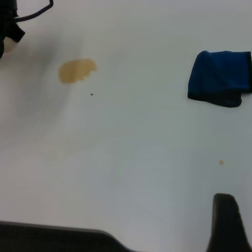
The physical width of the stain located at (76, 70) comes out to 7.2 centimeters.
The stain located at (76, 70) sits 62.3 centimeters from the camera.
